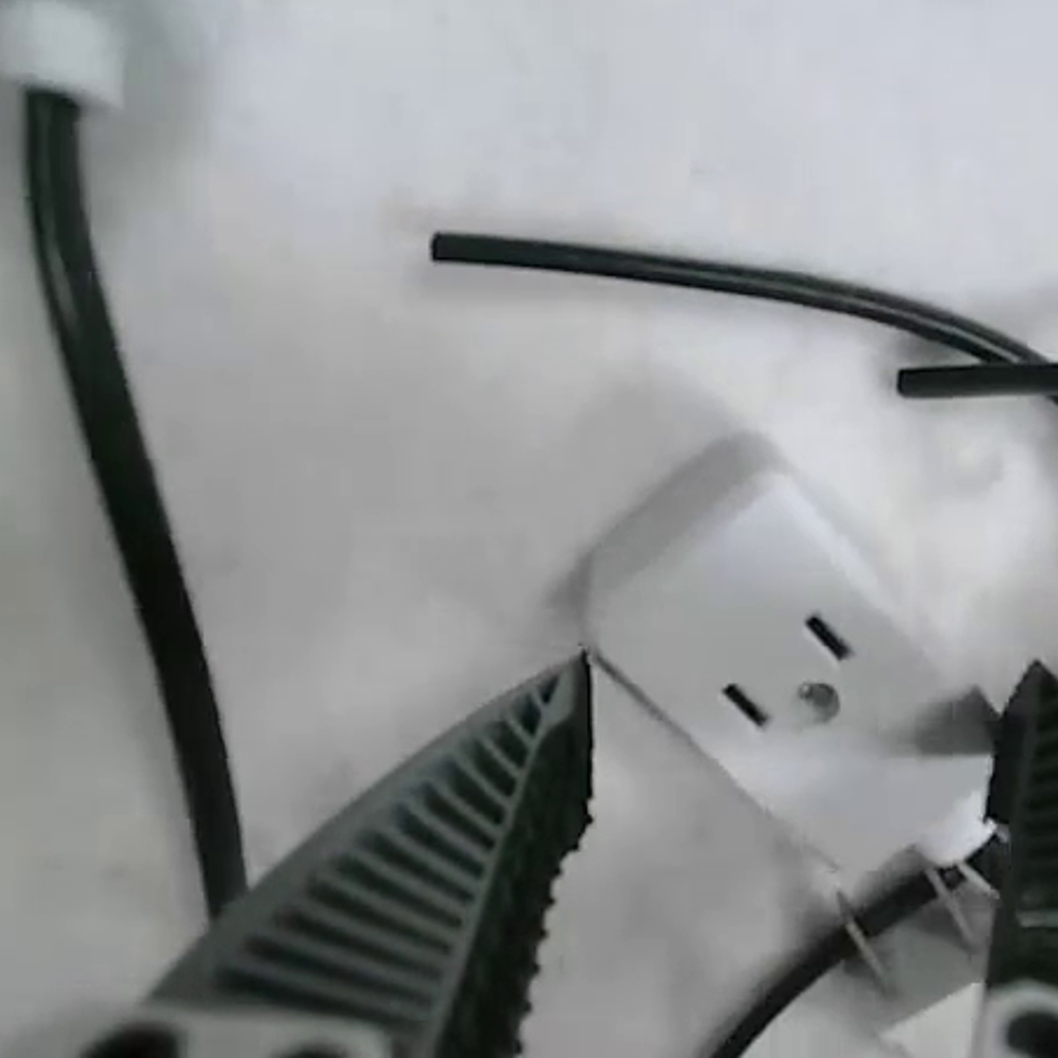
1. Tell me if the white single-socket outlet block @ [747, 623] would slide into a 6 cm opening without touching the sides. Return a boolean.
True
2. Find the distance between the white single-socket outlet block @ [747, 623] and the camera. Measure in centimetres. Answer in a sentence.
The range from the camera to the white single-socket outlet block @ [747, 623] is 12.2 cm.
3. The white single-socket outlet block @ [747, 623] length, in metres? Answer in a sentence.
Measured along its longest side, the white single-socket outlet block @ [747, 623] is about 0.055 m.
